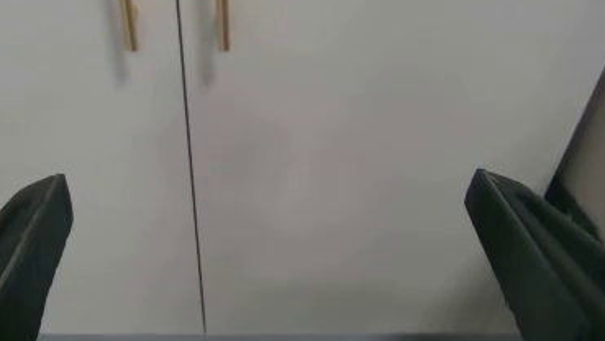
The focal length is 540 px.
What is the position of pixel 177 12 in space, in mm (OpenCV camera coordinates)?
(-111, -139, 471)

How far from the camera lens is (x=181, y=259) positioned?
25.35 inches

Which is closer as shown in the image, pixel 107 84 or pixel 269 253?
pixel 107 84

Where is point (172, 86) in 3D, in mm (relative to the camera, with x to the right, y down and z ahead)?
(-125, -81, 508)

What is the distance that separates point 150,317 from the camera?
700 millimetres

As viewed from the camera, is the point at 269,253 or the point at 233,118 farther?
the point at 269,253

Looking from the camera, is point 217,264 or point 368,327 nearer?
point 217,264

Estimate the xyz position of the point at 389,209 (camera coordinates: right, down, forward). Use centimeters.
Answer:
(9.6, 4.5, 63.3)

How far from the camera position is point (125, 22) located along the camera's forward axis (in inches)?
17.35

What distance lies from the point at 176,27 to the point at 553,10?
13.17 inches

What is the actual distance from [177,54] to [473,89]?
0.286 meters

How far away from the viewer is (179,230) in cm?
61.4

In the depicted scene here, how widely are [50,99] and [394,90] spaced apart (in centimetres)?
33.3

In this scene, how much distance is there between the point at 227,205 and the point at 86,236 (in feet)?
0.570

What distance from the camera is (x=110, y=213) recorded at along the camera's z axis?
58.7 cm

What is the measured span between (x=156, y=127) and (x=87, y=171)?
0.312ft

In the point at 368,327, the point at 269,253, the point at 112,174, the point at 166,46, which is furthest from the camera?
the point at 368,327

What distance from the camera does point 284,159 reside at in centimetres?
57.4

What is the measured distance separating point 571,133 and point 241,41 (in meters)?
0.359

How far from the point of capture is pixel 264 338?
0.833 m

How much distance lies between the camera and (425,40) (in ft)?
1.693

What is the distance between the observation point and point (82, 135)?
52.5 centimetres

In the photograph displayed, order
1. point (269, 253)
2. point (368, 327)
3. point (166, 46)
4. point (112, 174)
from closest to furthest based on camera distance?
point (166, 46) → point (112, 174) → point (269, 253) → point (368, 327)
